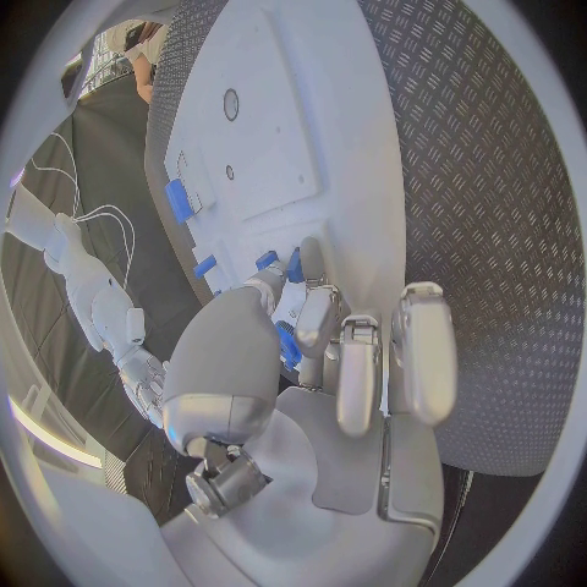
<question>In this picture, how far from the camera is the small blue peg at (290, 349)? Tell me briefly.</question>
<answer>The distance between the lens and the small blue peg at (290, 349) is 213 millimeters.</answer>
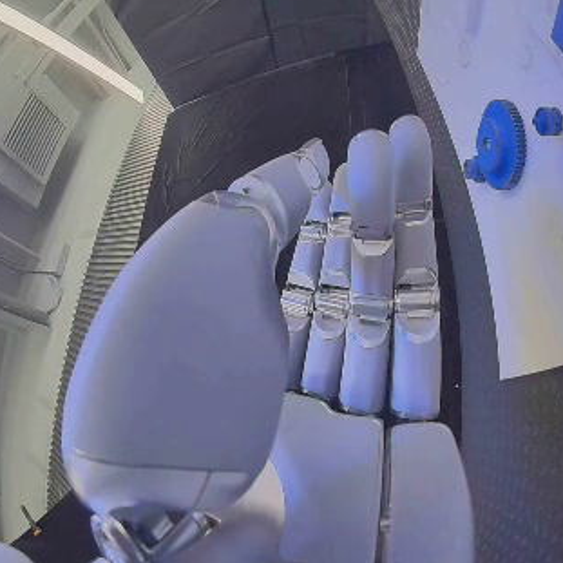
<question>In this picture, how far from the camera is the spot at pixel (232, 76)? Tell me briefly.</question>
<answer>The distance between the lens and the spot at pixel (232, 76) is 1116 millimeters.</answer>
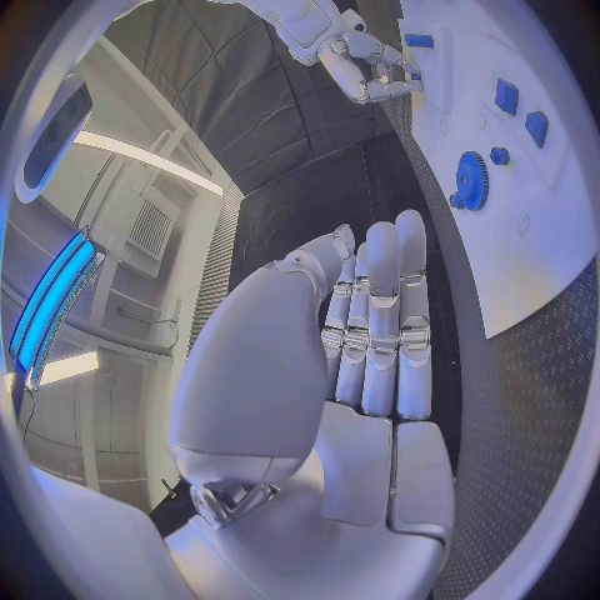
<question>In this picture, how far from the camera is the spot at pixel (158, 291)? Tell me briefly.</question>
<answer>The distance between the lens and the spot at pixel (158, 291) is 1652 millimeters.</answer>
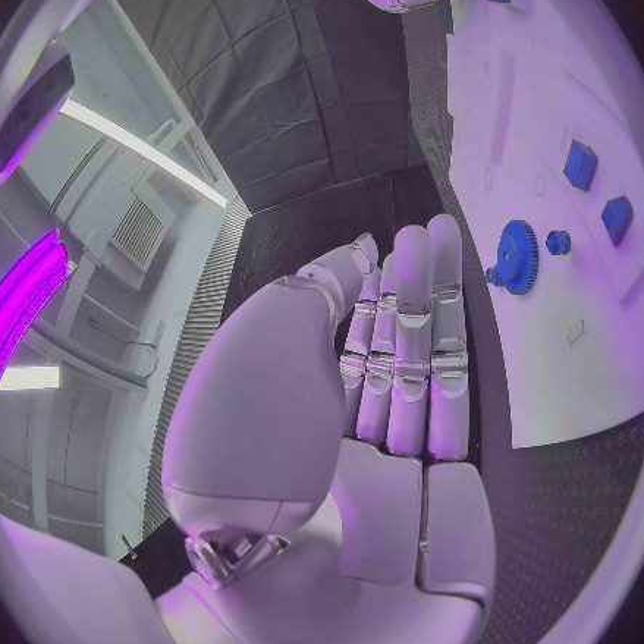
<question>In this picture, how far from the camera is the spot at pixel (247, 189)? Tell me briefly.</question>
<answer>The distance between the lens and the spot at pixel (247, 189) is 1268 millimeters.</answer>
